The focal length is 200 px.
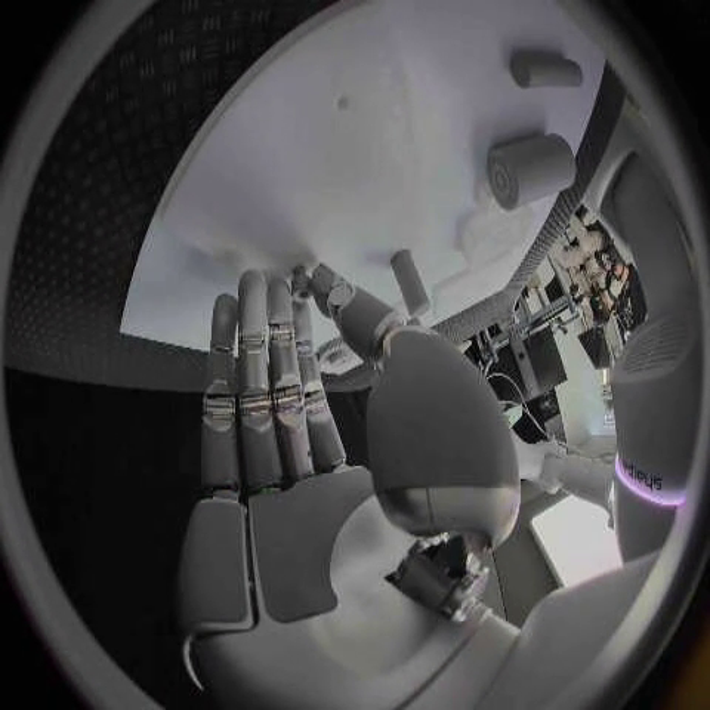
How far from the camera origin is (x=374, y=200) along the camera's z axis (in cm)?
9.6

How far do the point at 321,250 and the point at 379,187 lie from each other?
0.045 meters

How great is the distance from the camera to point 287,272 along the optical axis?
11.9 cm

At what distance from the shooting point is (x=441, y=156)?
0.082 m

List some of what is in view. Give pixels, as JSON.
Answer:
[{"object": "short cylinder", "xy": [530, 167]}]

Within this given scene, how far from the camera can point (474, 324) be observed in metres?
0.501

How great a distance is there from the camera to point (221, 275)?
0.329ft

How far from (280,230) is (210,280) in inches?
2.02

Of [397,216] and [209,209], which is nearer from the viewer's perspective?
[209,209]

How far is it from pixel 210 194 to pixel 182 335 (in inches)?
4.41

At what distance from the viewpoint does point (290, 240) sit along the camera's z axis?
9.9cm

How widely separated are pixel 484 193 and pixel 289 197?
137mm

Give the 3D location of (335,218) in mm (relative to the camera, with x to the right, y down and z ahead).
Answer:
(-8, -59, 97)

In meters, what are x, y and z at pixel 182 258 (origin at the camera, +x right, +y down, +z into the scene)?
(-0.089, -0.041, 0.079)

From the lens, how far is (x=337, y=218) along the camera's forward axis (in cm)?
9.8

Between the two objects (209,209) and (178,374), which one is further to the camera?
(178,374)

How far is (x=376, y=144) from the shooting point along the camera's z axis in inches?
2.74

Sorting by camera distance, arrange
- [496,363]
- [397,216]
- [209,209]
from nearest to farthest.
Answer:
[209,209] < [397,216] < [496,363]
